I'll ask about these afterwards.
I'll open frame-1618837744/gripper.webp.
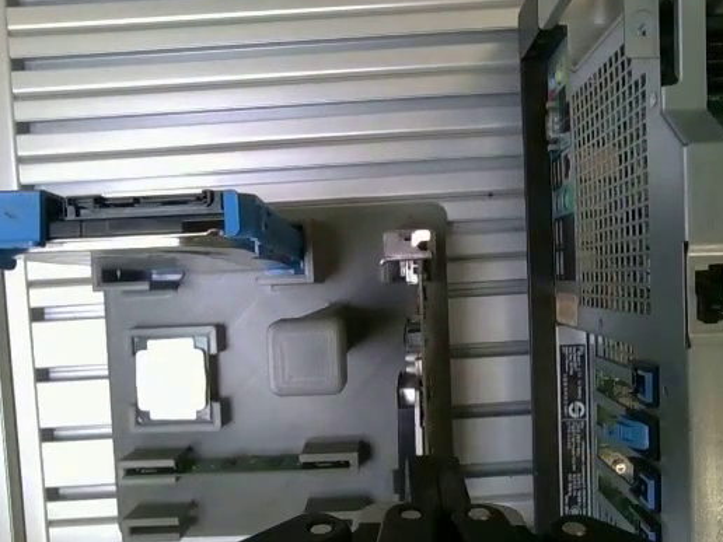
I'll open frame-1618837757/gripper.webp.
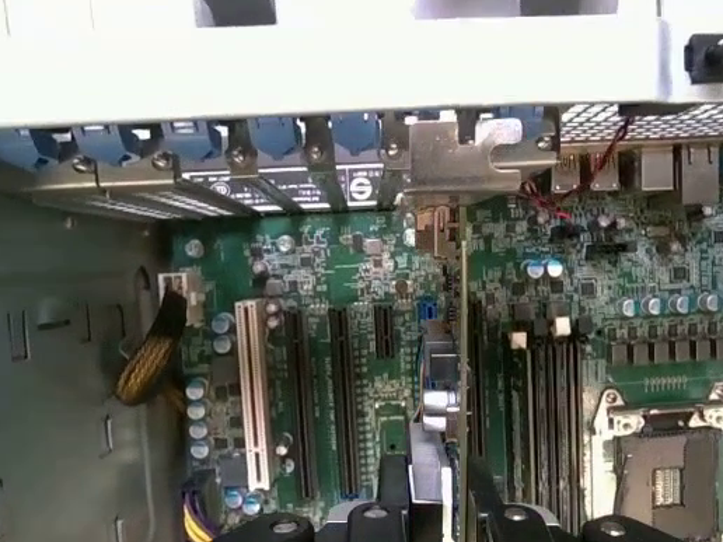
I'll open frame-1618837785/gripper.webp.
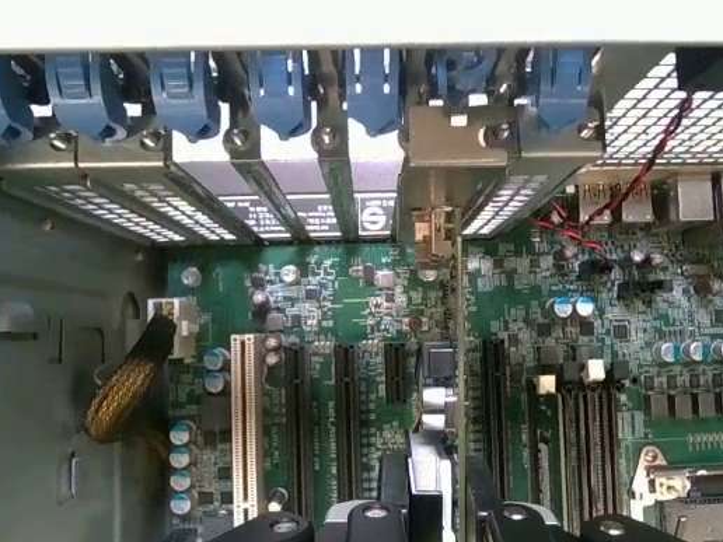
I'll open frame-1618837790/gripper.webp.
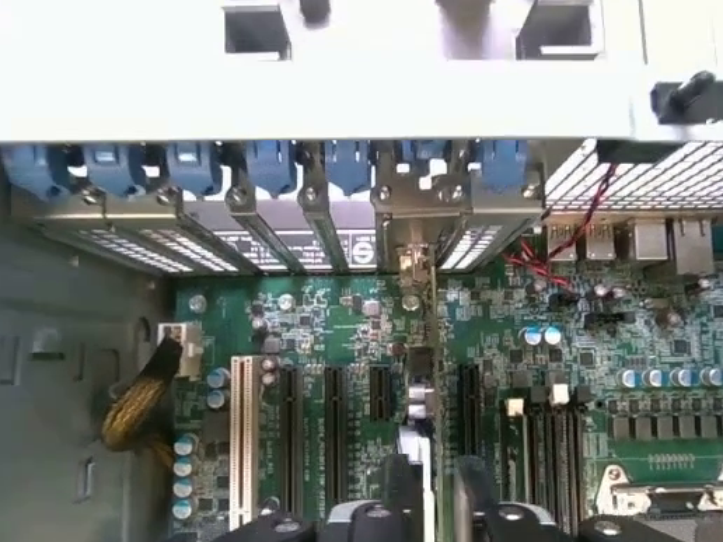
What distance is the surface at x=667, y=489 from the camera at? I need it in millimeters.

235 millimetres

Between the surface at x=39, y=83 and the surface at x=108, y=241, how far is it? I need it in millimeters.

73 millimetres

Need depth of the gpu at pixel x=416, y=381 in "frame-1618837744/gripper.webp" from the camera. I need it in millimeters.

275 millimetres

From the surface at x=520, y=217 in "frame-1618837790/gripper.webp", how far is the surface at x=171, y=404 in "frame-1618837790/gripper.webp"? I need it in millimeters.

181 millimetres

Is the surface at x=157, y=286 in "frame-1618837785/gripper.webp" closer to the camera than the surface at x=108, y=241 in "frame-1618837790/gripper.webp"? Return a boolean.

false

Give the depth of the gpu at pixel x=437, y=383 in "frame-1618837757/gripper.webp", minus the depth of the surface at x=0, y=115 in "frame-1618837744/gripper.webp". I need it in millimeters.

-232 millimetres

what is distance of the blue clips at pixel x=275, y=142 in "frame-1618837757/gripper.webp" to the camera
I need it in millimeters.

139 millimetres

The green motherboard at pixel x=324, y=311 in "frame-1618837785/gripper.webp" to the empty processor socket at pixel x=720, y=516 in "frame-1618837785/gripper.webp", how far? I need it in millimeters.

189 millimetres

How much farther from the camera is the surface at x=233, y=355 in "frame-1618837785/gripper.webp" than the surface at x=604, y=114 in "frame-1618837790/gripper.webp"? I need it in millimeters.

106 millimetres

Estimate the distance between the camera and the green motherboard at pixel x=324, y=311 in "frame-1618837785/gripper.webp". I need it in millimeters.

234 millimetres

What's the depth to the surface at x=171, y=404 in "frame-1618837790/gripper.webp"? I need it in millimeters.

254 millimetres

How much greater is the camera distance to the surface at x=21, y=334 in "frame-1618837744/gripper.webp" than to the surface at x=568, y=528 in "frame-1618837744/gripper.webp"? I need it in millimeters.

270 millimetres

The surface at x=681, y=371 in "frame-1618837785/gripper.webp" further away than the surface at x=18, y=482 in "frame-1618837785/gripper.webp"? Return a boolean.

true

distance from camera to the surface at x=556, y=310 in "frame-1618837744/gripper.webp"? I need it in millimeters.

325 millimetres

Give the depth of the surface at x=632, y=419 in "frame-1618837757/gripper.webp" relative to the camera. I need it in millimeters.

251 millimetres

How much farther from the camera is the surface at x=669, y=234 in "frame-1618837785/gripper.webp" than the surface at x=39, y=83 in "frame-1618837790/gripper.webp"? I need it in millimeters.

115 millimetres

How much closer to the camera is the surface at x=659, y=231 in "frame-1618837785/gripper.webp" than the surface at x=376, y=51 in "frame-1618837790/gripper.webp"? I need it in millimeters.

65 millimetres

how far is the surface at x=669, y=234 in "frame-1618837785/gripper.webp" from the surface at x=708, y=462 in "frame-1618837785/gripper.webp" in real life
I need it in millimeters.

100 millimetres

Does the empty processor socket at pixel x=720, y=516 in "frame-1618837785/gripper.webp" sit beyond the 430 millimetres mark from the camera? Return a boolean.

false

